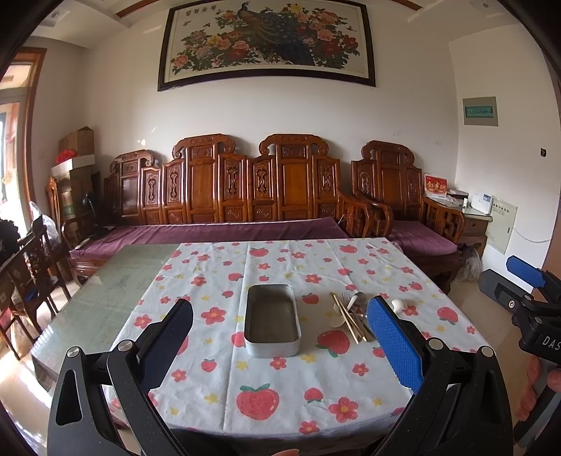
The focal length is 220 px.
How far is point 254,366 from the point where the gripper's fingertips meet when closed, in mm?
359

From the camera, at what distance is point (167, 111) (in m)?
1.37

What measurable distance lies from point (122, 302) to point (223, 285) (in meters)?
0.36

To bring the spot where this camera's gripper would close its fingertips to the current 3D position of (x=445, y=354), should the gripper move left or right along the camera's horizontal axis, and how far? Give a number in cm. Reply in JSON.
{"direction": "right", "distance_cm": 6.4}

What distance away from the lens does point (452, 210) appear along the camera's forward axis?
1192mm

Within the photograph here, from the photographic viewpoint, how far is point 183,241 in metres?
1.25

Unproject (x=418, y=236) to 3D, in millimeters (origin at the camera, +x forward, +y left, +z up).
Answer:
(1252, -940, 16)

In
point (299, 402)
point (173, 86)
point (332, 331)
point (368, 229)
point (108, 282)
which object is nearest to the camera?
point (299, 402)

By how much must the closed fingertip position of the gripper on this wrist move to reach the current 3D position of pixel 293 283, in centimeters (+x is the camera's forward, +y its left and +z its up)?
(55.3, -4.3, -11.0)

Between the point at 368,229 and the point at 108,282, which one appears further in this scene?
the point at 368,229

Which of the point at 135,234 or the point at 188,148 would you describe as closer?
the point at 135,234

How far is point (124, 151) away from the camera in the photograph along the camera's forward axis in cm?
145.5

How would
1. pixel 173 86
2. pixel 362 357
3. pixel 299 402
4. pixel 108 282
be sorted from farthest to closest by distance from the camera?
pixel 173 86
pixel 108 282
pixel 362 357
pixel 299 402

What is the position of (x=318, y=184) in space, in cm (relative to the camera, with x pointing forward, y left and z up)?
(157.0, -28.8, 40.8)

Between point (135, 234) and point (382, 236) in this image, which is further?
point (135, 234)

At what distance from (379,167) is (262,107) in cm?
103.8

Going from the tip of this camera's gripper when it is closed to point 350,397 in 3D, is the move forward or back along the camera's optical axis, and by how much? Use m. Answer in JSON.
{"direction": "forward", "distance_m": 0.185}

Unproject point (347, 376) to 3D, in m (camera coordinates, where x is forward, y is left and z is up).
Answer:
(0.362, -0.138, -0.284)

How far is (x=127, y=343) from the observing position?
62mm

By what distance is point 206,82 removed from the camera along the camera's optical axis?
4.287ft

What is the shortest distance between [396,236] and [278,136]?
108.8 cm

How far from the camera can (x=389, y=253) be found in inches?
33.94

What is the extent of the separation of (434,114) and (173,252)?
238.2 centimetres

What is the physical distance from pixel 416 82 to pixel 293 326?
7.271 feet

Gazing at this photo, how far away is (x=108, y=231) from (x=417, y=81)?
121.16 inches

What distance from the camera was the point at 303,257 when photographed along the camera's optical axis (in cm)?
84.4

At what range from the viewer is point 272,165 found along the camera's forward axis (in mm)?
1536
